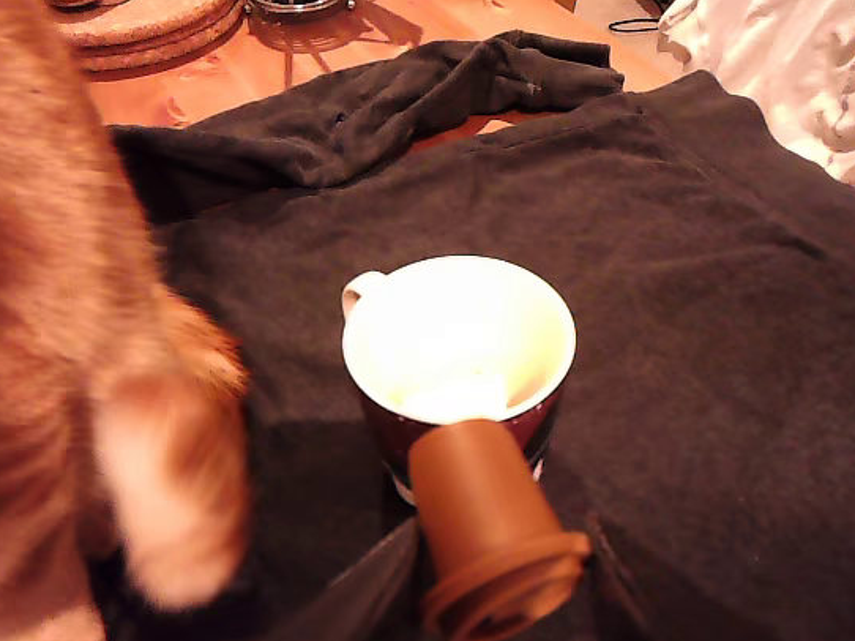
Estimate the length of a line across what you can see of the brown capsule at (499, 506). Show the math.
Real span: about 3.8 cm
Opposite edges: (491, 422), (512, 635)
Apparent span = sqrt((512 - 491)^2 + (635 - 422)^2) = 214 px
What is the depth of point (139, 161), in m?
0.39
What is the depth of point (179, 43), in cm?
52.4
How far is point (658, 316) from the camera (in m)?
0.36
